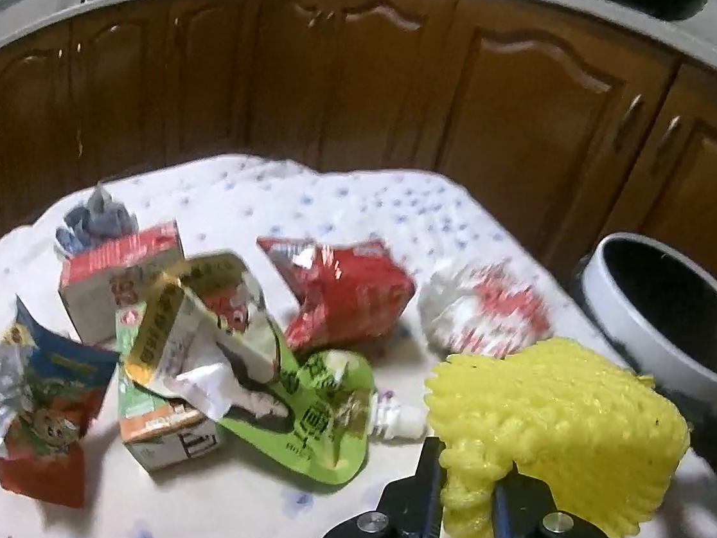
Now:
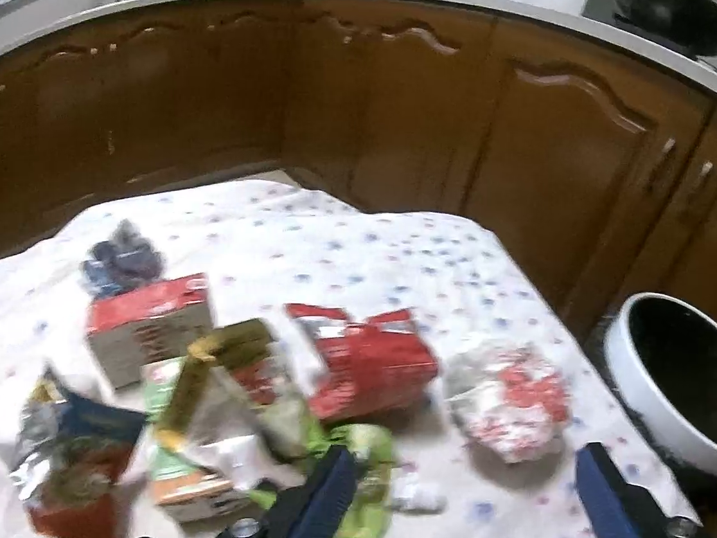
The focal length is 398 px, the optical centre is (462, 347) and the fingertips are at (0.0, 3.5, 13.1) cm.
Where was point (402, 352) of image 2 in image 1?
[375, 271]
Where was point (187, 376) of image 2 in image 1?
[156, 302]
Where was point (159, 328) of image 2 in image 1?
[132, 278]
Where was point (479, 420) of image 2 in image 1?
[457, 332]
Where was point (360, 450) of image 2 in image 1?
[334, 373]
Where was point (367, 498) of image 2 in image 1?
[345, 426]
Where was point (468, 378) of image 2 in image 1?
[444, 300]
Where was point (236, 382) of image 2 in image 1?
[206, 307]
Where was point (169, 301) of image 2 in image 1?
[141, 248]
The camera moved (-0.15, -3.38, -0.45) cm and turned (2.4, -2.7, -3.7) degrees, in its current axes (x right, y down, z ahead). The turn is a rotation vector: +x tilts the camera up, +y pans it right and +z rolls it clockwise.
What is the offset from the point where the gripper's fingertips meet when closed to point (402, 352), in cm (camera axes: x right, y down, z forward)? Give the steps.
In image 1: (375, 271)
Lens distortion: small
Without the rotation = (375, 271) rotated by (-2.4, 2.7, 3.7) degrees = (399, 284)
Shift in y = 284 - 352 = -68 px
Pixels from centre = 284 - 347 = -63 px
Depth = (focal length * move down - pixels from centre * move ahead) / shift = (398 * (-3.38) - (-63) * (-0.45)) / (-68) = (-1345.24 - 28.35) / (-68) = -1373.59 / (-68) = 20.2 cm
Right of the camera = (x - centre x) * depth / focal length = (402 - 462) * 20.2 / 398 = -3.0 cm
Down from the camera = (y - centre y) * depth / focal length = (352 - 347) * 20.2 / 398 = 0.3 cm
Offset = (right, down, depth) - fingertips = (-3.0, 0.3, 20.2) - (0.0, 3.5, 13.1) = (-3.0, -3.2, 7.1) cm
Would the fingertips close on that exact spot? no
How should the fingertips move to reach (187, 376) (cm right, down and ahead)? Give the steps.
In image 1: (156, 302)
Lens distortion: too large to triangulate
Estimated depth ~ 14.6 cm
Right of the camera ~ -12.2 cm
Down from the camera ~ 1.3 cm
Offset = (right, down, depth) - fingertips = (-12.2, 1.3, 14.6) - (0.0, 3.5, 13.1) = (-12.2, -2.2, 1.5) cm
Would the fingertips close on that exact spot? no
